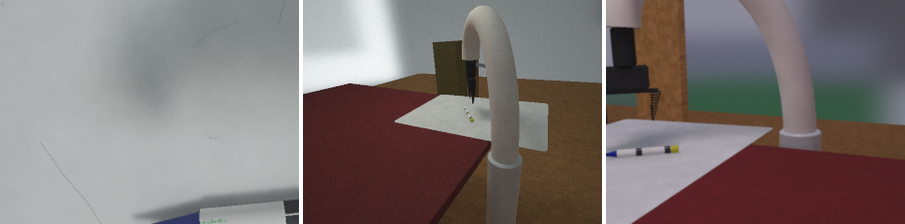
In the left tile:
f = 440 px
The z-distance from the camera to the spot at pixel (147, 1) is 16 centimetres.
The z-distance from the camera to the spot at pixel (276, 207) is 17 centimetres.
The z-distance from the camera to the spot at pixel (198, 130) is 17 centimetres.
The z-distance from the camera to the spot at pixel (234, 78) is 16 centimetres.
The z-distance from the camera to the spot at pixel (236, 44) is 16 centimetres.
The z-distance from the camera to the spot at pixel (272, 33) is 15 centimetres.
